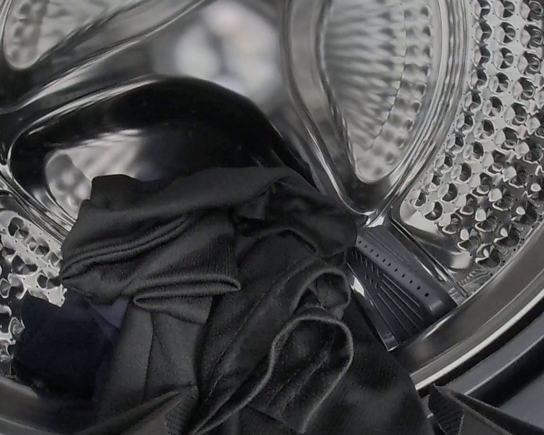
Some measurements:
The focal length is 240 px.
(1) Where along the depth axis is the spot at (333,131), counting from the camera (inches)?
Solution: About 9.2 inches from the camera.
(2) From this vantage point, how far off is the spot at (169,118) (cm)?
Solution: Close to 20.9 centimeters.
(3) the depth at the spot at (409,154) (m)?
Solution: That's 0.266 meters.
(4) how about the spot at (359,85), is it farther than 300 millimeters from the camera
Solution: No
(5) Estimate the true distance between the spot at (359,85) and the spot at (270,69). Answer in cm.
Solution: I get 9.1 centimeters.
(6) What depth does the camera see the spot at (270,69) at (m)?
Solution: It's roughly 0.185 meters from the lens.
